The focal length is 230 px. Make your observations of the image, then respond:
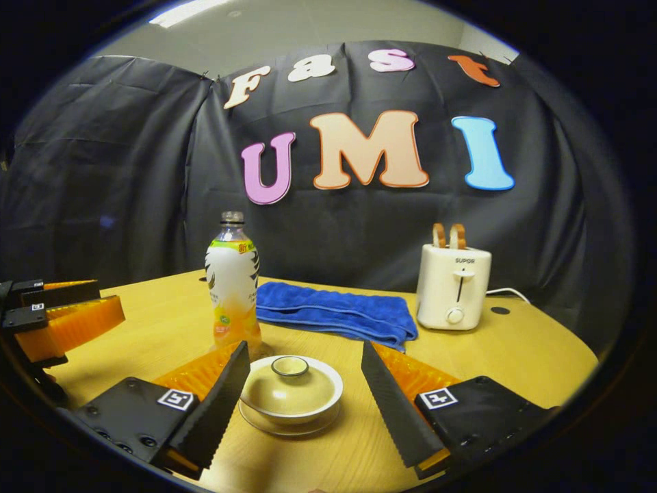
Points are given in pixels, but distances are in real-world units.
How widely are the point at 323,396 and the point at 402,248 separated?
0.611 m

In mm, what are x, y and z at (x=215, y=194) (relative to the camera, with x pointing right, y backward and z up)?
(-566, -979, 305)

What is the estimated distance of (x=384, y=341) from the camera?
31.6 cm

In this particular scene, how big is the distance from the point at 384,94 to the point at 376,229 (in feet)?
2.040

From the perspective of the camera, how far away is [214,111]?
0.972 metres

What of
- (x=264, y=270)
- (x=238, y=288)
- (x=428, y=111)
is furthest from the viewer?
(x=264, y=270)

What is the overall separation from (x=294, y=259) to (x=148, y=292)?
1.782ft

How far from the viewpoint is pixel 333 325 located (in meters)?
0.361

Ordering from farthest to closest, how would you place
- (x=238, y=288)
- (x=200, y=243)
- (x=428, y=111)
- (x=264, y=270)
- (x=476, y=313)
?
(x=200, y=243), (x=264, y=270), (x=428, y=111), (x=476, y=313), (x=238, y=288)

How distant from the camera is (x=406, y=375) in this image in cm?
9.2

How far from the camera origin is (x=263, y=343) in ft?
1.025

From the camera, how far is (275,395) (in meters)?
0.123

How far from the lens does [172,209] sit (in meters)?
1.019

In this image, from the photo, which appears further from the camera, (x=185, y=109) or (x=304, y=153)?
(x=185, y=109)

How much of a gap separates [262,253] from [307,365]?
2.563 feet

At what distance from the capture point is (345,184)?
0.725 meters

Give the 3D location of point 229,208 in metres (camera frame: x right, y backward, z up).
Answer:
(-0.465, -0.947, 0.208)

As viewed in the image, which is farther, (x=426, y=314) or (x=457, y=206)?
(x=457, y=206)

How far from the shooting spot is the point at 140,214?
849mm

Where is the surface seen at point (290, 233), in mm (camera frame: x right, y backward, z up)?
(-144, -826, 55)

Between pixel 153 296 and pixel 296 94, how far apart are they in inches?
42.63

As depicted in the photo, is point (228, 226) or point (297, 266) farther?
point (297, 266)

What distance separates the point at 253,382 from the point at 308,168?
0.790m
